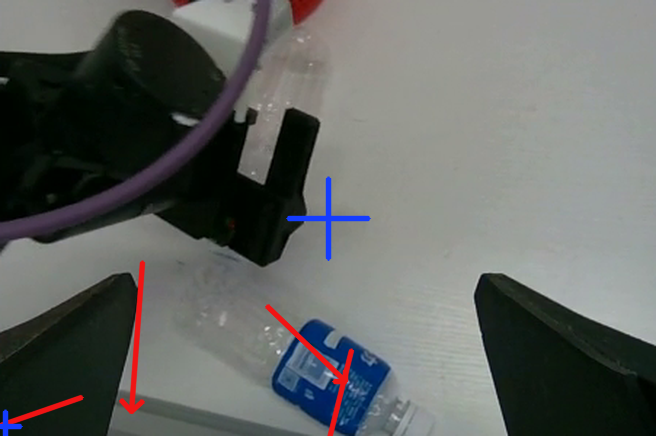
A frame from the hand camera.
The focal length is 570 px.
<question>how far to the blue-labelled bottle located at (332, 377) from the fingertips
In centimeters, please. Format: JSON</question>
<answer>{"result_cm": 26.5}</answer>
